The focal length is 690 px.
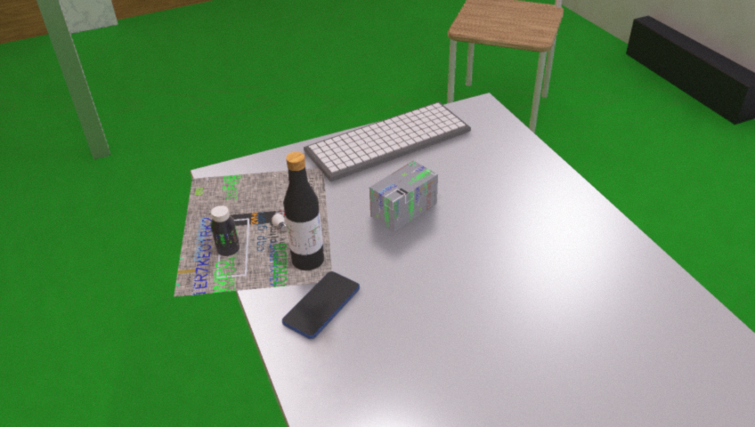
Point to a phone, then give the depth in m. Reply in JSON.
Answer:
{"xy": [320, 304], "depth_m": 1.176}

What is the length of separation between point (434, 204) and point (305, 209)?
322 millimetres

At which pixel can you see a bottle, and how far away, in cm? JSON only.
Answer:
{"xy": [224, 231], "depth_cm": 124.6}

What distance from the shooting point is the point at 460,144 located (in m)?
1.540

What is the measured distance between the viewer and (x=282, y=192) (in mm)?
1424

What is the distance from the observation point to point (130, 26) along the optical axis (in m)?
4.112

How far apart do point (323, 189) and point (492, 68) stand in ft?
7.915

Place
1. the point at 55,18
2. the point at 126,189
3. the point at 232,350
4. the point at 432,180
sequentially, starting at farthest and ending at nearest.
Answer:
the point at 126,189 → the point at 55,18 → the point at 232,350 → the point at 432,180

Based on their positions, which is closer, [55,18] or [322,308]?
[322,308]

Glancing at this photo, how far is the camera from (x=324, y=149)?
4.947ft

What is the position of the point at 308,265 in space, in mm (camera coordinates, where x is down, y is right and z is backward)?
(93, -124, -1242)

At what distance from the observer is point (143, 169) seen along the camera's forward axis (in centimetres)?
301.5

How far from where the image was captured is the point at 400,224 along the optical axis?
1325mm

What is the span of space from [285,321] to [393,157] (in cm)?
49.9

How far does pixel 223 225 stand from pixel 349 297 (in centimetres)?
26.5

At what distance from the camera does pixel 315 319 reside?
1150mm

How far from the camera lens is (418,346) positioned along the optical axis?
1114 mm

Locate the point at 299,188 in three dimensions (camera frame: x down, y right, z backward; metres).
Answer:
(-0.042, -0.129, -1.145)

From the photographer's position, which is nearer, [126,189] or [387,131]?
[387,131]
